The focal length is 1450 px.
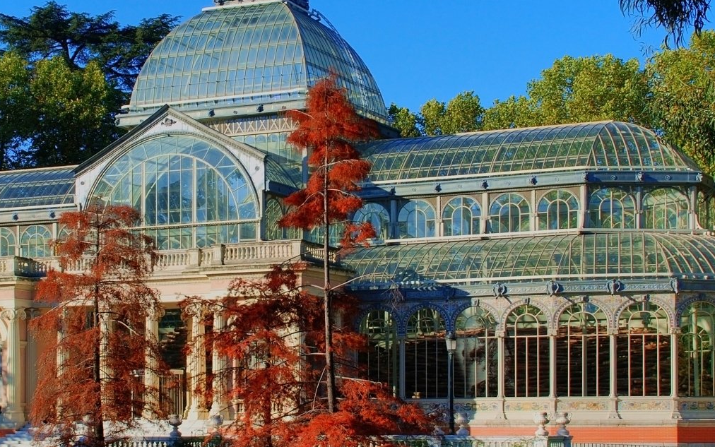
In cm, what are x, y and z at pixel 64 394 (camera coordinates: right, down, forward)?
(-762, 445, 3753)

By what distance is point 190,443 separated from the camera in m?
41.4

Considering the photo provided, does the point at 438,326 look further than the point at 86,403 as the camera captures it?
Yes

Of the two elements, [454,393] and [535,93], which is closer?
[454,393]

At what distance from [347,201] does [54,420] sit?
424 inches

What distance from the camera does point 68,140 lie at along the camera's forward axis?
7530 centimetres

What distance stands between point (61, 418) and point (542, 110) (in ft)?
138

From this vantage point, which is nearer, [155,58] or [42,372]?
[42,372]

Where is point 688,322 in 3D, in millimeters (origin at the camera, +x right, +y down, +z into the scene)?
(10815, 3235, 48199)

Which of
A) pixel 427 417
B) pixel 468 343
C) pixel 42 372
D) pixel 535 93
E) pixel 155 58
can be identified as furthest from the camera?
pixel 535 93

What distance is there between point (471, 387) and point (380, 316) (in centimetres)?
418

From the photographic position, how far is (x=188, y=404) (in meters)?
51.3

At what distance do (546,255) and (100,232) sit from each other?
56.4 feet

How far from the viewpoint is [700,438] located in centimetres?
4742

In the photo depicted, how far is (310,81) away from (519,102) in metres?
23.1

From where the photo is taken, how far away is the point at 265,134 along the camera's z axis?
56.7 m

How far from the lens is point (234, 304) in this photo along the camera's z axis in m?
35.7

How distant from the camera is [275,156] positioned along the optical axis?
54.3 m

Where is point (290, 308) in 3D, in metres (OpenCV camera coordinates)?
(-1.57, 1.97, 33.73)

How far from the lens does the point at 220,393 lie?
37427 millimetres

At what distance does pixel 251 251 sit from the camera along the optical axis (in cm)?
4945

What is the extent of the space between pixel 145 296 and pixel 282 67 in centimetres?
1963

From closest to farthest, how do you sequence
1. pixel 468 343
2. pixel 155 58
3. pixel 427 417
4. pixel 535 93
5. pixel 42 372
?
pixel 427 417, pixel 42 372, pixel 468 343, pixel 155 58, pixel 535 93
